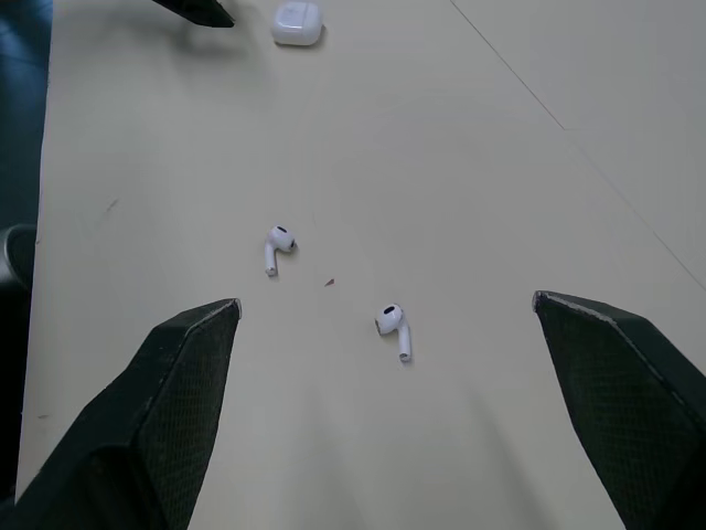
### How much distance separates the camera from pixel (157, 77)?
Depth: 333 millimetres.

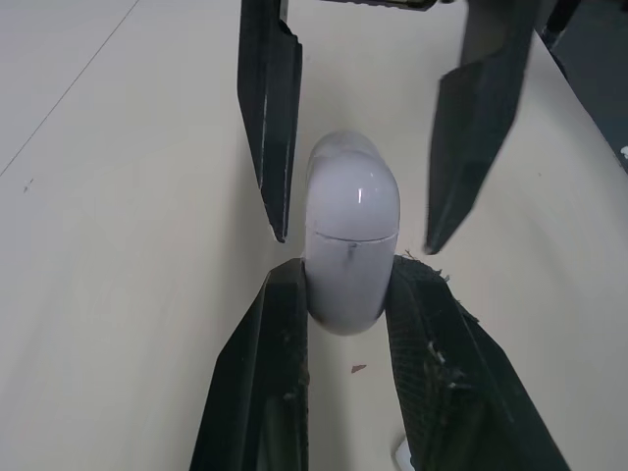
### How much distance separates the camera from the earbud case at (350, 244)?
Depth: 75 millimetres.

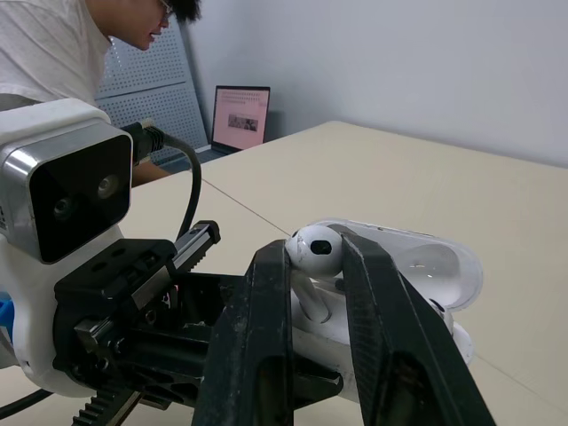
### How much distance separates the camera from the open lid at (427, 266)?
Depth: 105 millimetres.

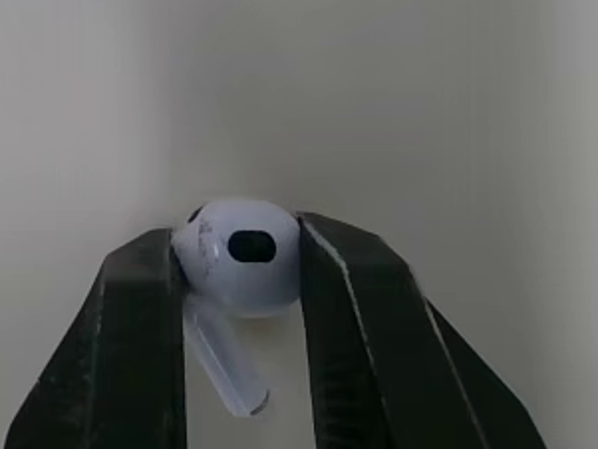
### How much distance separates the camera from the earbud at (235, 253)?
Depth: 93 millimetres.

